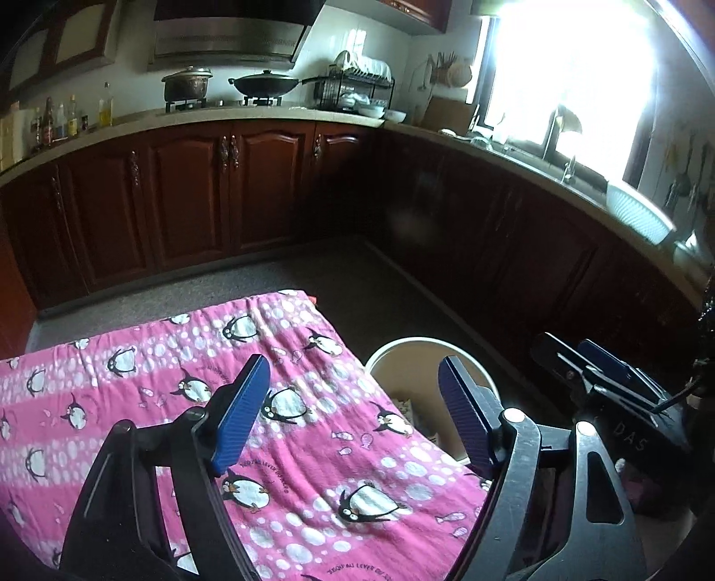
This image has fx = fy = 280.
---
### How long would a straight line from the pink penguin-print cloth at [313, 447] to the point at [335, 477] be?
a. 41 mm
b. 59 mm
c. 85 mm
a

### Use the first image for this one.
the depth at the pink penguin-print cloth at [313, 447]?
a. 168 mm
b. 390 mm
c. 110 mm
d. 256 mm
d

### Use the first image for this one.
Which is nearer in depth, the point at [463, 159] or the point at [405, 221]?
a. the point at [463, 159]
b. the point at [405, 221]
a

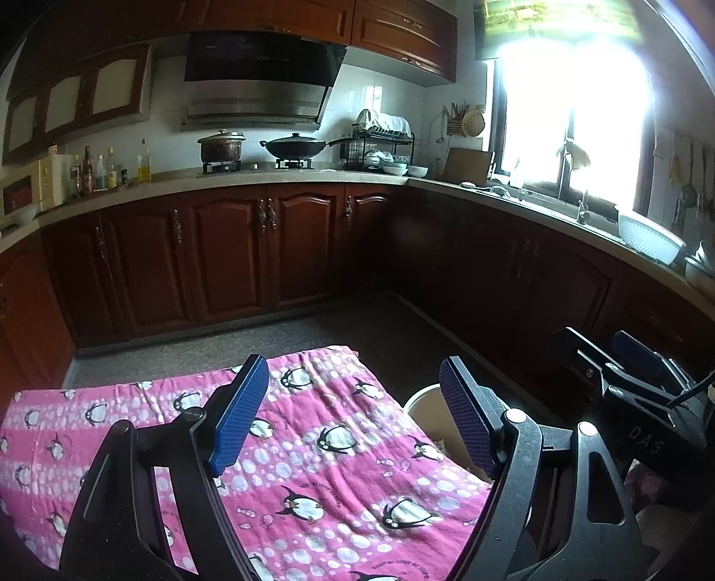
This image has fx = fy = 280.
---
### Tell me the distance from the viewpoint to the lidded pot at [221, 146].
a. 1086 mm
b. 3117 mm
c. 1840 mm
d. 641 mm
a

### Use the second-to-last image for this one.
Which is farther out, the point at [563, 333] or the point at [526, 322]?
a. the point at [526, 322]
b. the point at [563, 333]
a

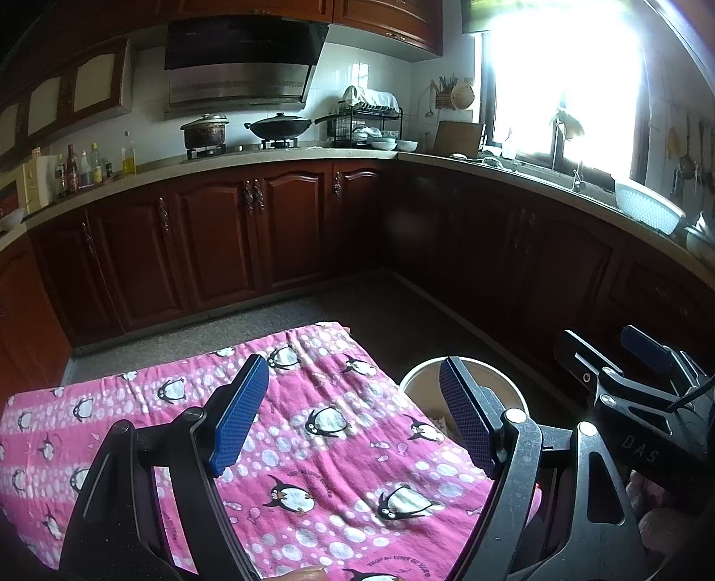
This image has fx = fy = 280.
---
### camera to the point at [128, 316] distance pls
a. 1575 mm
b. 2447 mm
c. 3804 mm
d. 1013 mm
d

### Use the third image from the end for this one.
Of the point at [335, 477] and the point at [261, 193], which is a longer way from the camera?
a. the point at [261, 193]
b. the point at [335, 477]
a

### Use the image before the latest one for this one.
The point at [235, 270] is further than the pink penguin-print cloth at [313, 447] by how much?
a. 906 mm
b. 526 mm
a

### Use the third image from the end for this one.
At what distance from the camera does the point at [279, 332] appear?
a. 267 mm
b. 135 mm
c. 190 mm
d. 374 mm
d

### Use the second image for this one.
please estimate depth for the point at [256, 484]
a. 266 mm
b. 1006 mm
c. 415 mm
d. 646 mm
a

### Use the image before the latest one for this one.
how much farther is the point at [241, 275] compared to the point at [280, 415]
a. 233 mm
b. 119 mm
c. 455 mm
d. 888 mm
d

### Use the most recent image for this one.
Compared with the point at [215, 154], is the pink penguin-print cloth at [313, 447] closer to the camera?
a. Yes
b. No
a

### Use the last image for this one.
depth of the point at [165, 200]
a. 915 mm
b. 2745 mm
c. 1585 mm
a

